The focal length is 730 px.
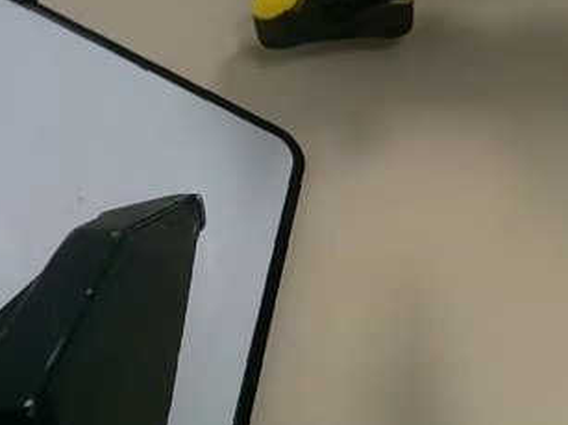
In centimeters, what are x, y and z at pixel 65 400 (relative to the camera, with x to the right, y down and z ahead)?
(-1.8, 1.6, 6.6)

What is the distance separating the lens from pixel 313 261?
0.260 m

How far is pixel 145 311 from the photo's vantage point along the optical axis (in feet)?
0.274

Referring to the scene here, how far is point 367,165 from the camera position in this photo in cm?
29.1

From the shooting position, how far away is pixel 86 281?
0.237 ft

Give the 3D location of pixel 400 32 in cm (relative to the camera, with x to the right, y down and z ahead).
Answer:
(5.4, -8.4, 33.2)

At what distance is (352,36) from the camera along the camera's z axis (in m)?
0.331

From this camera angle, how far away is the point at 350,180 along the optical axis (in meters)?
0.286

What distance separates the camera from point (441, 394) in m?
0.216

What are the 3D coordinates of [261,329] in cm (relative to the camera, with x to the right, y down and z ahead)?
(-0.6, 3.8, 24.4)

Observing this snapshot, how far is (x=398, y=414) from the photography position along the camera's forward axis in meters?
0.215

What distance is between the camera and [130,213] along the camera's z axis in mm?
97
